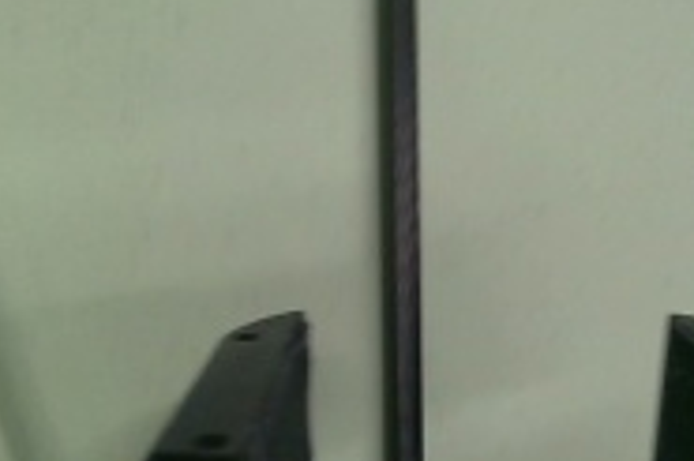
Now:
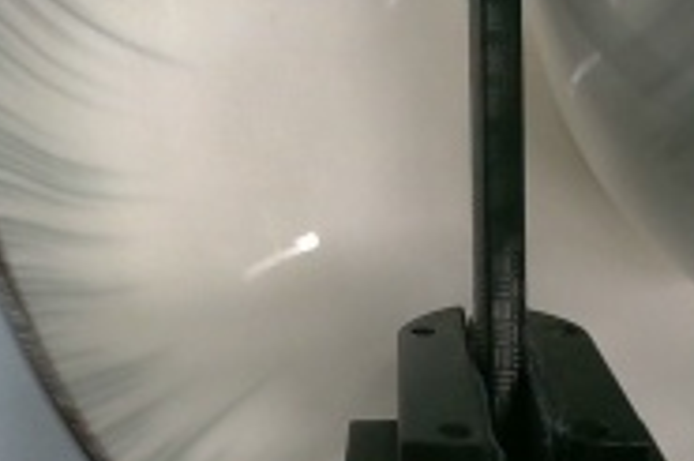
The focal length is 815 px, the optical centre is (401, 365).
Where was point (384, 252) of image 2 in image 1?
out of view
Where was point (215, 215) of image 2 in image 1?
out of view
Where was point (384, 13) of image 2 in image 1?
out of view
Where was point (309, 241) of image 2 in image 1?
out of view
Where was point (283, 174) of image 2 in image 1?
out of view
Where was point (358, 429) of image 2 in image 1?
on the gripper
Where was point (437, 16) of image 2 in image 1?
out of view
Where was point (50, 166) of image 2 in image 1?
out of view
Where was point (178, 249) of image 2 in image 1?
out of view
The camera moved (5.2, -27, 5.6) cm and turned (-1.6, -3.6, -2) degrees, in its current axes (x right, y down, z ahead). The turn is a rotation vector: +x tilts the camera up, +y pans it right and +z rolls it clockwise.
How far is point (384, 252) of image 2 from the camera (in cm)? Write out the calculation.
Match in image 1: out of view, so can't triangulate
Depth by eye: about 12.2 cm
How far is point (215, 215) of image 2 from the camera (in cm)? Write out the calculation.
Match in image 1: out of view, so can't triangulate
Depth by eye: about 11.2 cm
